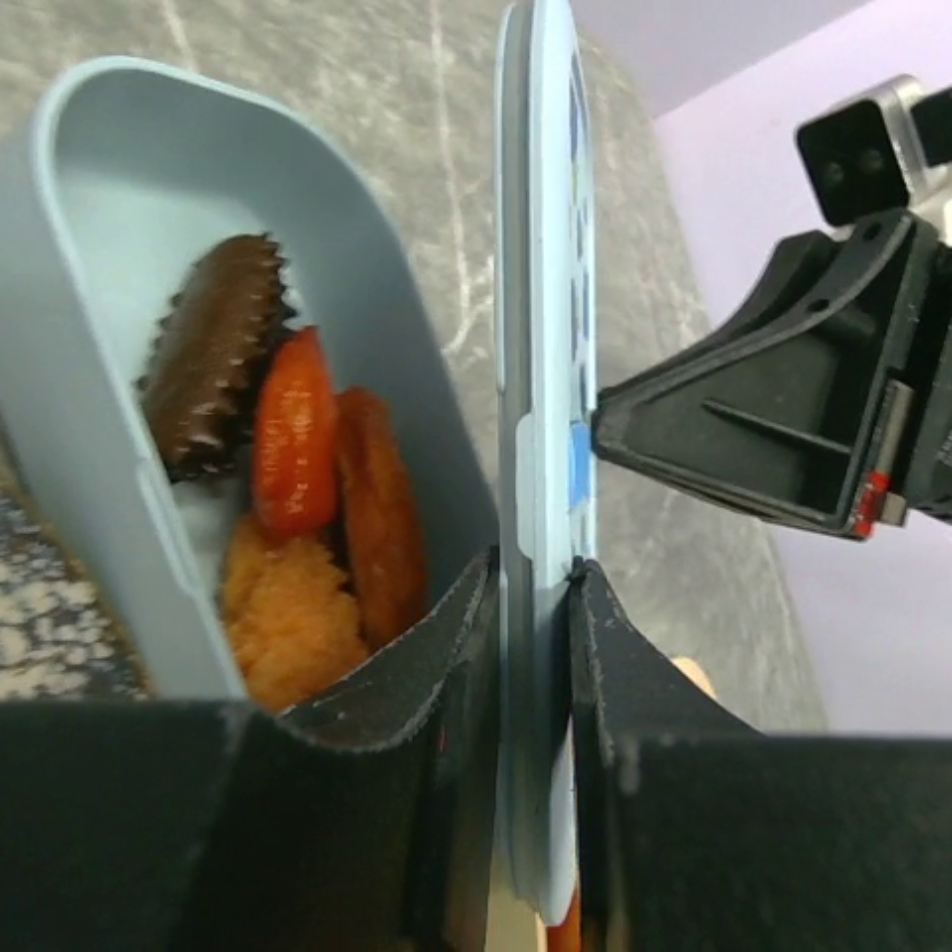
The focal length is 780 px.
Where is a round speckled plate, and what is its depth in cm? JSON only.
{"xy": [30, 629], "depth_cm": 13.3}
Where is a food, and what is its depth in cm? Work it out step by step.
Pixel: (225, 326)
Opposite edges: (158, 335), (262, 374)
Span in pixels = sqrt((262 - 158)^2 + (374 - 335)^2) = 111 px
Physical span ≈ 2.4 cm
Depth = focal length * physical span / span in pixels = 780 * 2.4 / 111 = 16.9 cm
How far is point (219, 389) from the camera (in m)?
0.161
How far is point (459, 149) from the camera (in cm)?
36.6
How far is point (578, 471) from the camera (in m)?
0.146
